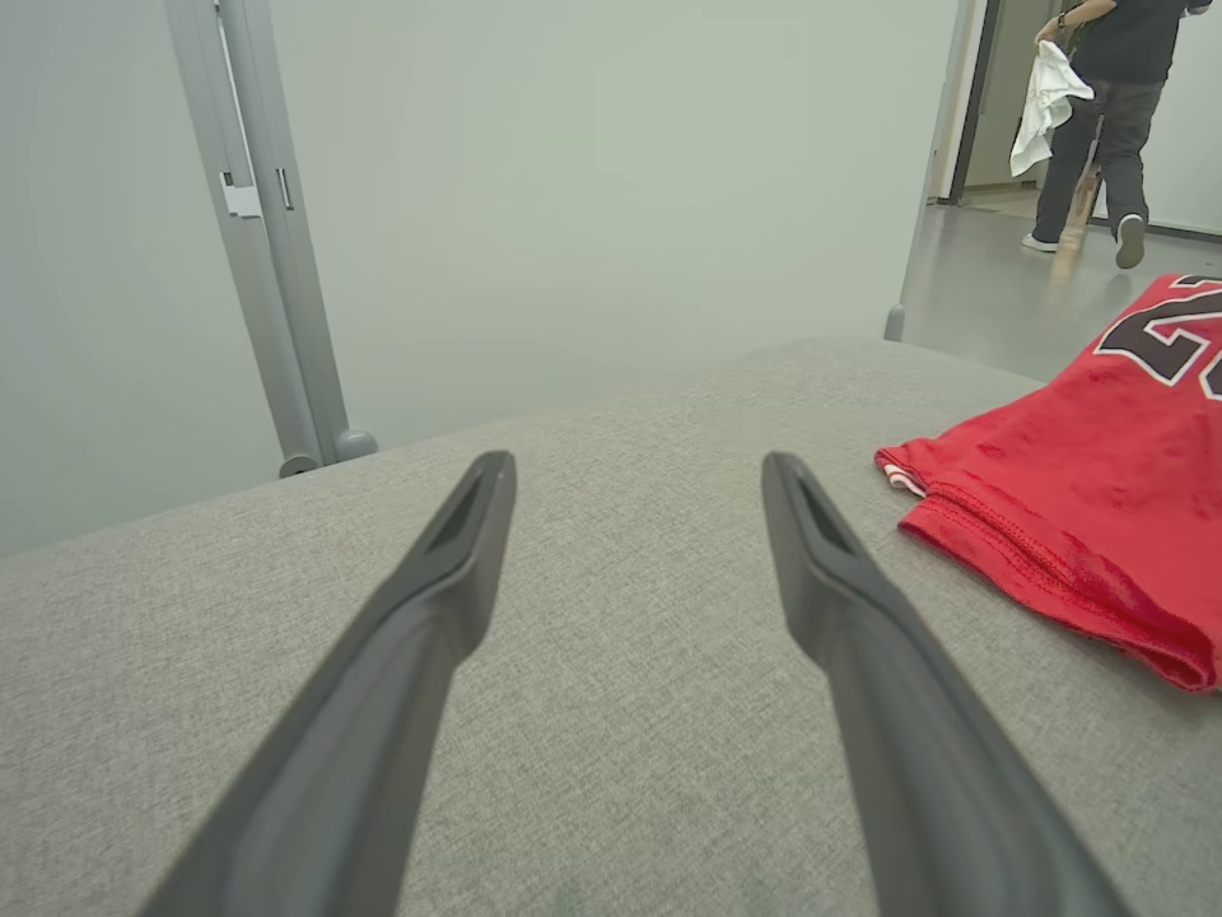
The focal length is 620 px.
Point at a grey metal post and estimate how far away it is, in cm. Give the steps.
Position in the image: (255, 241)
Edge pixels: (221, 239), (306, 218)
Span in pixels = sqrt((306 - 221)^2 + (239 - 218)^2) = 88 px
Real span ≈ 7.3 cm
Distance from the camera = focal length * real span / span in pixels = 620 * 7.3 / 88 = 51.4 cm
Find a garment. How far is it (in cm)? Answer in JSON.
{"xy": [1183, 496], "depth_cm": 25.9}
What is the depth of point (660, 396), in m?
0.44
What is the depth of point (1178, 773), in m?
0.19
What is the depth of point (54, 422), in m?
0.50
